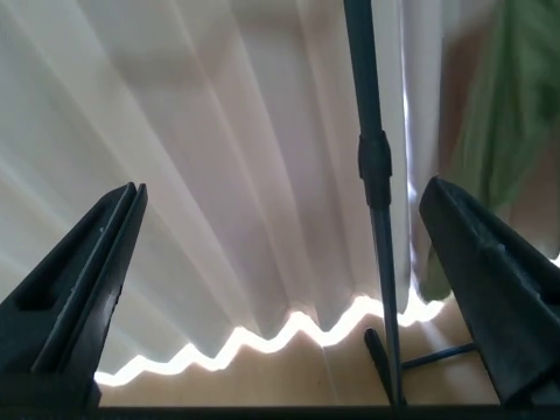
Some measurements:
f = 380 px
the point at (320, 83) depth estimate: 61.6 cm
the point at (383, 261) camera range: 49.7 cm
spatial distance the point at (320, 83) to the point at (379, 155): 29.9 cm
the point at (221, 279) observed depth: 90.1 cm
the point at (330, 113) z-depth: 66.1 cm
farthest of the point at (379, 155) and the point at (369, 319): the point at (369, 319)
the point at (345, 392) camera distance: 104.3 cm
